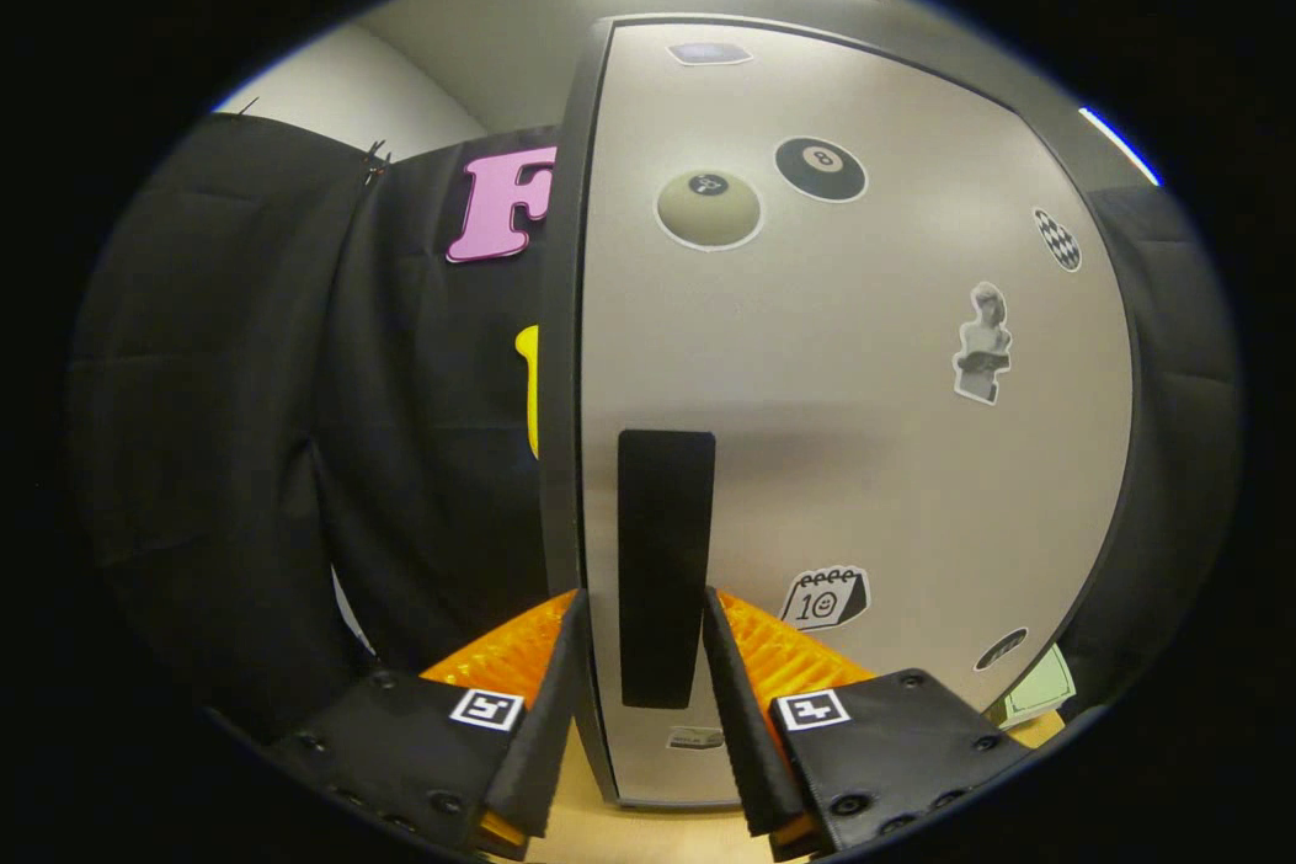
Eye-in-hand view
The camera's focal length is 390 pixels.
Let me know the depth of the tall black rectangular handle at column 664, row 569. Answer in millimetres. That's 141 mm.
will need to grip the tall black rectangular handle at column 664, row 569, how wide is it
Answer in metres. Around 0.034 m across.
